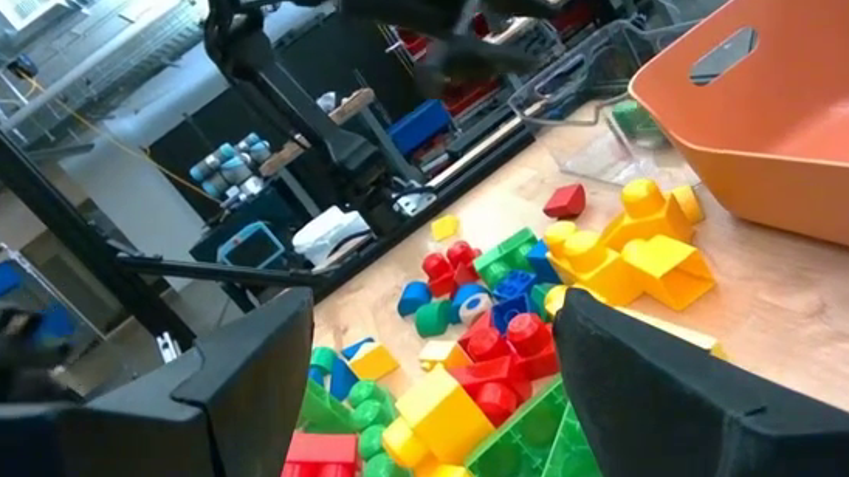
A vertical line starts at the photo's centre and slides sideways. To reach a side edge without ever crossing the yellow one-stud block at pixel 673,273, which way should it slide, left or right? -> Left.
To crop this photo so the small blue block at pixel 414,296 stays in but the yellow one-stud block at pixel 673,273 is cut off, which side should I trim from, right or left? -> Right.
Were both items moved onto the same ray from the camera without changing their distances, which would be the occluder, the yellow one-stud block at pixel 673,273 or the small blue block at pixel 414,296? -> The yellow one-stud block.
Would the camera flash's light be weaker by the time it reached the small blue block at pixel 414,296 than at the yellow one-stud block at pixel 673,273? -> Yes.
